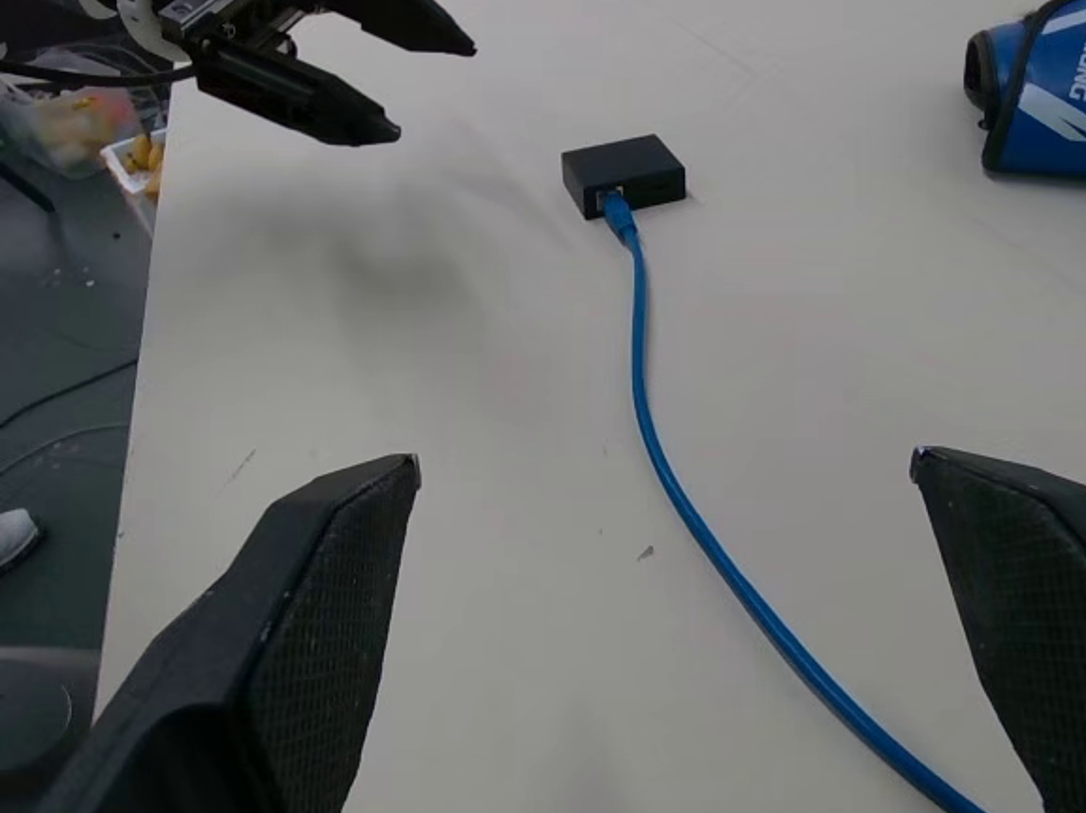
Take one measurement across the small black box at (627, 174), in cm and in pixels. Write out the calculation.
Physical size ≈ 5.7 cm
Opposite edges: (567, 188), (679, 163)
Size in pixels = sqrt((679 - 567)^2 + (188 - 163)^2) = 115 px
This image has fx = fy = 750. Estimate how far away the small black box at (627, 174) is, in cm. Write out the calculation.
Depth = focal length * physical size / size in pixels = 750 * 5.7 / 115 = 37.2 cm
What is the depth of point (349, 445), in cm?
27.6
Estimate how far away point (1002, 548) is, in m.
0.082
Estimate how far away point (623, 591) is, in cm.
22.3
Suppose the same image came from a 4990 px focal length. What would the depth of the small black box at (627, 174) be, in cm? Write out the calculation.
Depth = focal length * physical size / size in pixels = 4990 * 5.7 / 115 = 247.3 cm
